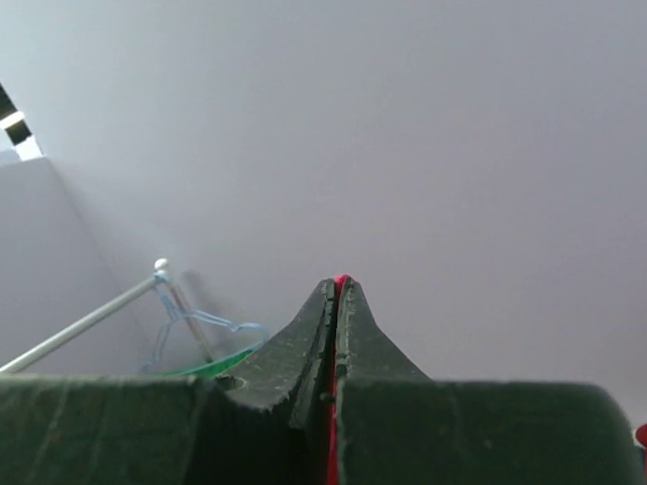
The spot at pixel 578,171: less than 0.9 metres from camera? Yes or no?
yes

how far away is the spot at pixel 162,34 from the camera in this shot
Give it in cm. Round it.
89

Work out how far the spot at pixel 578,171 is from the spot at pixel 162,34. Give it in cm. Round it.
75

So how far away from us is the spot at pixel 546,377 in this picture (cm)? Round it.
87

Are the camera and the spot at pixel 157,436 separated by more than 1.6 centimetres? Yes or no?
yes

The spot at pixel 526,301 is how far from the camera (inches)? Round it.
33

